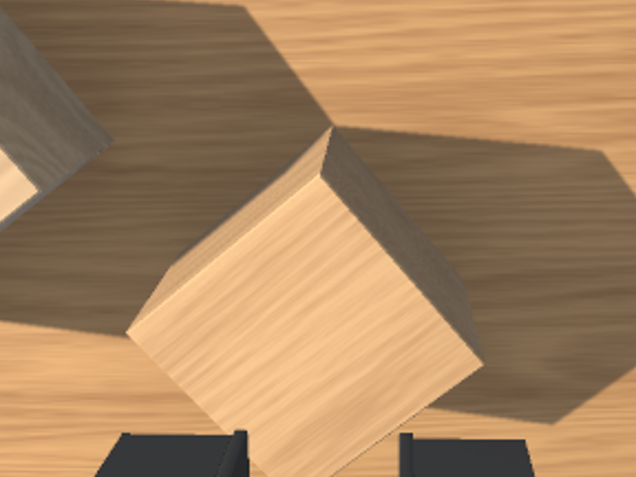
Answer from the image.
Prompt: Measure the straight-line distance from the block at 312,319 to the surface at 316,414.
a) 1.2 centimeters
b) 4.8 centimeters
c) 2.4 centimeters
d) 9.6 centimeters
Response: c) 2.4 centimeters

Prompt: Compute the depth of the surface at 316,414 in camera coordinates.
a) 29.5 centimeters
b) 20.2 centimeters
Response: b) 20.2 centimeters

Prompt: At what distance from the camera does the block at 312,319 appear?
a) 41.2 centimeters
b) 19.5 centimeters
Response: b) 19.5 centimeters

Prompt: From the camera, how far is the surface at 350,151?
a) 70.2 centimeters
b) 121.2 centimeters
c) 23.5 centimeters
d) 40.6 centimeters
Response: c) 23.5 centimeters

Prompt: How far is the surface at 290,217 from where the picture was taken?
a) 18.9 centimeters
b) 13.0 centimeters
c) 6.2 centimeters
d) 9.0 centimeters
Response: a) 18.9 centimeters

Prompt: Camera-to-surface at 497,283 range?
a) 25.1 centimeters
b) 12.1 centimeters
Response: a) 25.1 centimeters

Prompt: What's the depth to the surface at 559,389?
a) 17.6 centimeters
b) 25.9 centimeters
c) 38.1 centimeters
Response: b) 25.9 centimeters

